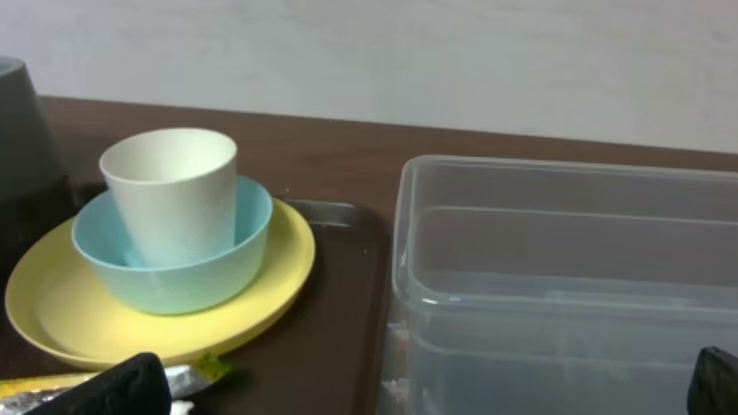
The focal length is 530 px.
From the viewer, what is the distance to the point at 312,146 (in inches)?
21.88

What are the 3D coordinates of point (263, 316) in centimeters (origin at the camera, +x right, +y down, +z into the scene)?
(-6.0, 6.3, 31.6)

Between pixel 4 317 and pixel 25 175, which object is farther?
pixel 25 175

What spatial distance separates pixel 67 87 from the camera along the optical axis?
2.124 feet

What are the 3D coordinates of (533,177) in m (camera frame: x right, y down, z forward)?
(0.100, -0.018, 0.313)

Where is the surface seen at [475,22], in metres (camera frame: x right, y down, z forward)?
(0.110, -0.189, 0.530)

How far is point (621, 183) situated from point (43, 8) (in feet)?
2.018

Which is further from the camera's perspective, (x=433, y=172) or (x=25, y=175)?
(x=25, y=175)

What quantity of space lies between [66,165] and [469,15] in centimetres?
40.7

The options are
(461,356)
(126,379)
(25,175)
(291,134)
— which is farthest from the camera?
(291,134)

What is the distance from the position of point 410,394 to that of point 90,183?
353mm

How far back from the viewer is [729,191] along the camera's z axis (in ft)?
1.000

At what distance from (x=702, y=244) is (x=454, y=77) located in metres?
0.312

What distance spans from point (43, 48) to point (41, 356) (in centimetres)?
44.8

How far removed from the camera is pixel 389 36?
55.4 centimetres

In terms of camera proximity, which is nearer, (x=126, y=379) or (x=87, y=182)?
(x=126, y=379)

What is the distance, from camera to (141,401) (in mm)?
91

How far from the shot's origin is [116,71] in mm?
626

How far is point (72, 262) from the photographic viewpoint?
1.203 ft

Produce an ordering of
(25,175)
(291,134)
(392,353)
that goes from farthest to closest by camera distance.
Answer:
(291,134) > (25,175) > (392,353)

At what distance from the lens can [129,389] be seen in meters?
0.088

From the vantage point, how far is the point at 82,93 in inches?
25.52

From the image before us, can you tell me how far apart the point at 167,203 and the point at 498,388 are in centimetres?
20.4
